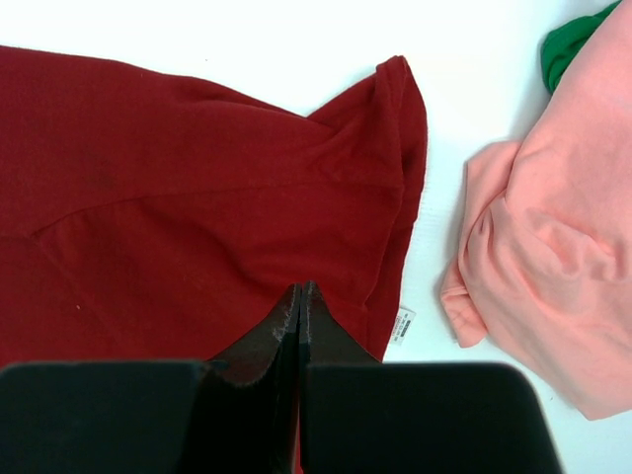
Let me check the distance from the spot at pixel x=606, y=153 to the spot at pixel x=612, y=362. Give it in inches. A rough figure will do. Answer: 6 inches.
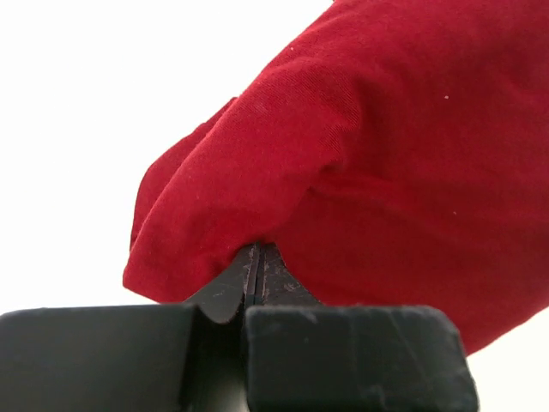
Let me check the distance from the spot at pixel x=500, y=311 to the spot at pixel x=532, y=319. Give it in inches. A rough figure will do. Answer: 3 inches.
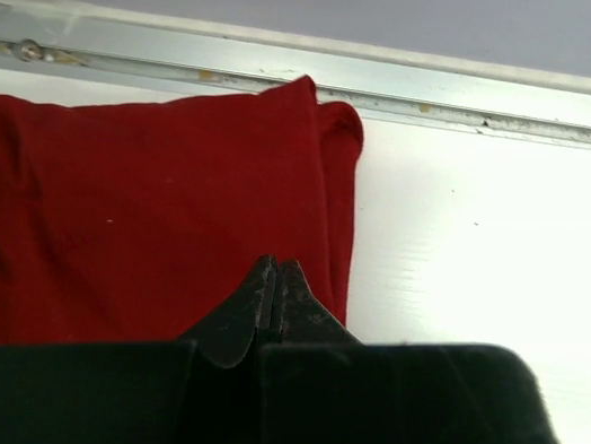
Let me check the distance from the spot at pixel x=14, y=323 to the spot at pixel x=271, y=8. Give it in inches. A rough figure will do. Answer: 8 inches.
